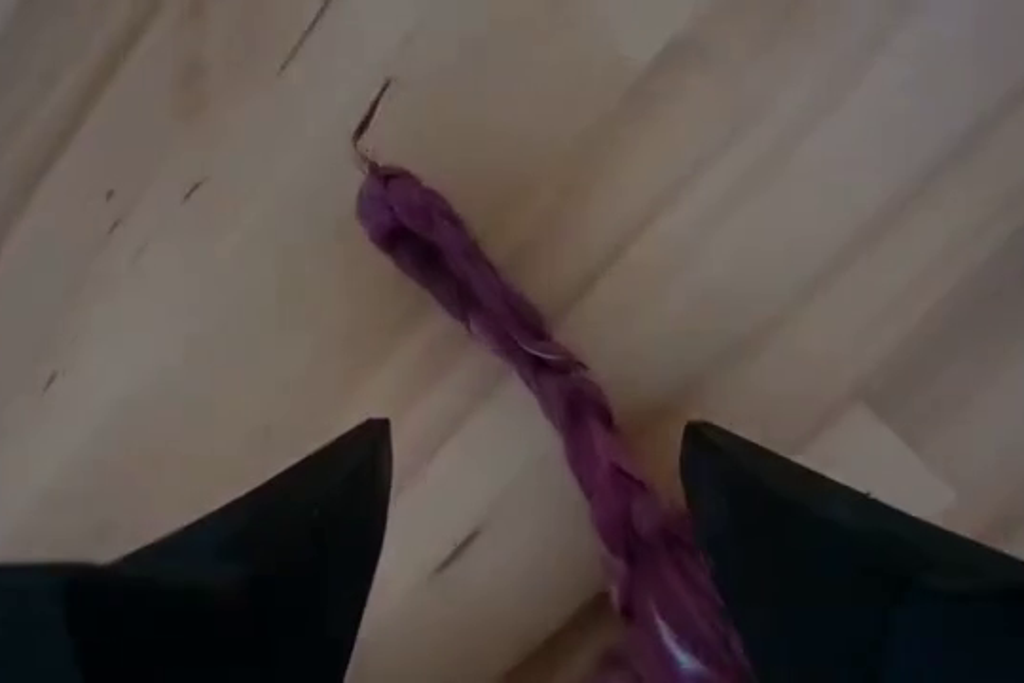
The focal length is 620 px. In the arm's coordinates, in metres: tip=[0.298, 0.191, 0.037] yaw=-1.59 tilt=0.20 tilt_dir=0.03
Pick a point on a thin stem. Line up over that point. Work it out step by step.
Thin stem: at (507, 342)
Spot straight below the gripper: (535, 401)
Error right in the picture ~ -0.006 m
Error up in the picture ~ 0.014 m
Picture right, in the arm's axes = (cos(yaw), sin(yaw)) = (cos(-1.59), sin(-1.59)) = (-0.019, -1.000)
Picture up, in the arm's axes = (-sin(yaw), cos(yaw)) = (1.000, -0.019)
Move = error right * picture right + error up * picture up = -0.006 * (-0.019, -1.000) + 0.014 * (1.000, -0.019) = (0.014, 0.006) m
Target = tip + move = (0.298, 0.191) + (0.014, 0.006) = (0.312, 0.197) m
Distance to move = sqrt(0.014**2 + 0.006**2) = 0.015 m
Already lined up (within 0.02 m)? 0.015 < 0.02, so yes
